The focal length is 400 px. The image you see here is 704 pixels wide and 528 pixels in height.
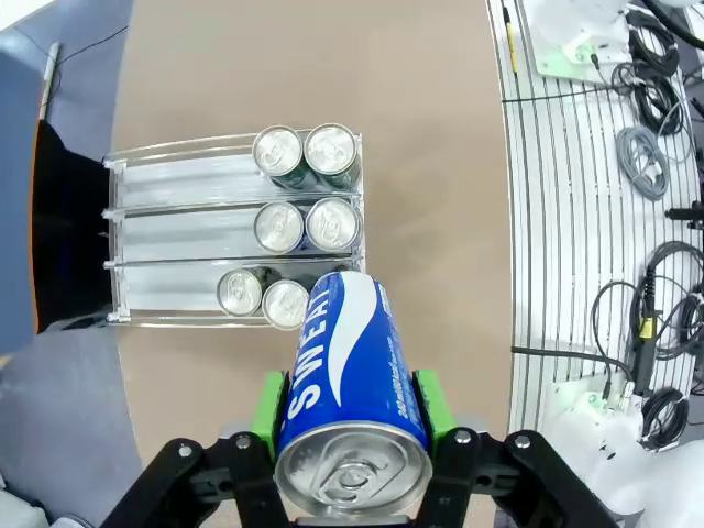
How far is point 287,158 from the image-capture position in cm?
37.8

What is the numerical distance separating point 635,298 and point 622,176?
0.24 meters

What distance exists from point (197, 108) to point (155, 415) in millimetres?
479

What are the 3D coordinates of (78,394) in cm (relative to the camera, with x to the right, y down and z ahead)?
(-130.9, 61.0, 149.0)

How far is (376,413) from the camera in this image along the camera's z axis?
10.8 centimetres

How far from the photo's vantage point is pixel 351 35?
0.51 meters

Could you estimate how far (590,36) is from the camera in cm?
52.8

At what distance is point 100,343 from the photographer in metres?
1.47

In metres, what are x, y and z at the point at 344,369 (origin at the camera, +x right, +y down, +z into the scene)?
(-0.003, 0.034, 0.127)

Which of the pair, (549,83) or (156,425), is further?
(549,83)

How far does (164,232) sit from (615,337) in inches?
32.05

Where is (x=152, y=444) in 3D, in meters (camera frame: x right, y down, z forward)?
(-0.335, 0.297, 0.551)

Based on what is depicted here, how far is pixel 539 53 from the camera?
0.61m

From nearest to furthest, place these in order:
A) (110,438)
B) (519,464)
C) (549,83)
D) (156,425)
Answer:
(519,464) < (156,425) < (549,83) < (110,438)

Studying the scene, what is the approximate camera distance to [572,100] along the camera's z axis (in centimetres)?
62.2

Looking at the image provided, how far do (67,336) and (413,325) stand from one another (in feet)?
5.64

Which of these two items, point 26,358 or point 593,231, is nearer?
point 593,231

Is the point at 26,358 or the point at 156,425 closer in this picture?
the point at 156,425

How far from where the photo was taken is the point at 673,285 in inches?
24.69

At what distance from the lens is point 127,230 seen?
1.730 ft

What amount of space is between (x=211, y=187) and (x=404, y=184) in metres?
0.27

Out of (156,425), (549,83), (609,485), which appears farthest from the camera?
(549,83)

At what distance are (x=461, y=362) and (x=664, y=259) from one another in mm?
514
